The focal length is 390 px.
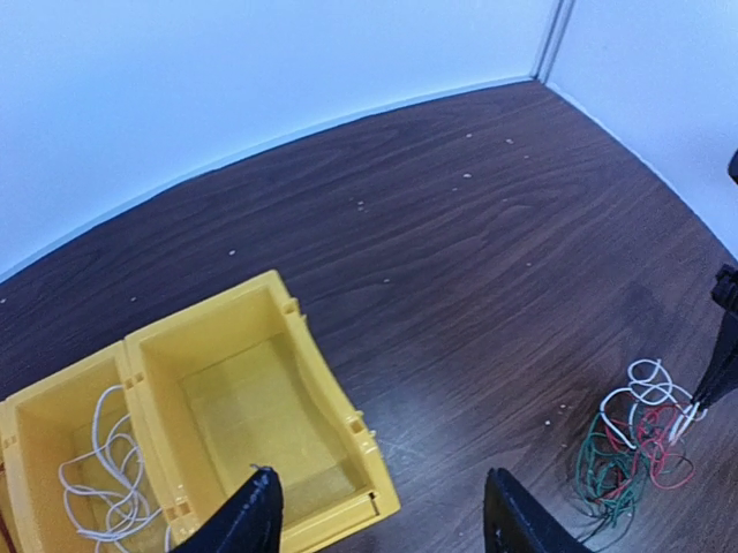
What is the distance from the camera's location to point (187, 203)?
1.302ft

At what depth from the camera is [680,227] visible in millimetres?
437

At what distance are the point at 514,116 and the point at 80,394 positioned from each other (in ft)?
2.063

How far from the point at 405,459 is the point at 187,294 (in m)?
0.243

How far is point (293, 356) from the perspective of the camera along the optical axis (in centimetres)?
31.0

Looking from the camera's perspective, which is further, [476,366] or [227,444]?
[476,366]

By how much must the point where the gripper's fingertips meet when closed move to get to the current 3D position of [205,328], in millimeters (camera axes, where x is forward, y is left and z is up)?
(164, 124, 24)

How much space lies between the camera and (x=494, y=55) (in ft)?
1.861

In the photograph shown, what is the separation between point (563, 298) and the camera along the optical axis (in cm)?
35.9

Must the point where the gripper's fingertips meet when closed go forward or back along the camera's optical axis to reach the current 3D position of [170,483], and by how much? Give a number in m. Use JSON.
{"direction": "forward", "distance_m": 0.088}

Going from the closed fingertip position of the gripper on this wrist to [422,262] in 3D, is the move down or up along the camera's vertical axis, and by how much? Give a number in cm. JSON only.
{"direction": "up", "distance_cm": 7.8}

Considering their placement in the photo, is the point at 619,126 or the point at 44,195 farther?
the point at 619,126

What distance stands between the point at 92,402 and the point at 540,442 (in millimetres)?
362

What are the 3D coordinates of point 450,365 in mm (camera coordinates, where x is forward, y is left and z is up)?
(317, -60, -65)

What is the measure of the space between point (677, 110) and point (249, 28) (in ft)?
2.070

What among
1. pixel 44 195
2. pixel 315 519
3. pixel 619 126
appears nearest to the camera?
pixel 315 519

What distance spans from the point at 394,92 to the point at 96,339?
0.503 meters

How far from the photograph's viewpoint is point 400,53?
1.563 ft

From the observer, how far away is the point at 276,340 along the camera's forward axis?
316 mm

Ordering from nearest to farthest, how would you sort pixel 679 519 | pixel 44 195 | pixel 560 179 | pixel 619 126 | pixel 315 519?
pixel 315 519, pixel 679 519, pixel 44 195, pixel 560 179, pixel 619 126

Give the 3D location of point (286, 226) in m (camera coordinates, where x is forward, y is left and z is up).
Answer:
(0.385, 0.094, 0.063)

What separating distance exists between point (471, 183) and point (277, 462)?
1.172ft

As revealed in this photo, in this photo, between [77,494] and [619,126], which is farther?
[619,126]

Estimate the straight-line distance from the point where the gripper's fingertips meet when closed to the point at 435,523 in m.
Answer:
0.200

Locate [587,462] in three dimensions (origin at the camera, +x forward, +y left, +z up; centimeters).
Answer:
(27.4, -17.6, -14.8)

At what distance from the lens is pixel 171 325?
235 millimetres

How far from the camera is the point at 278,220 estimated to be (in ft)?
1.277
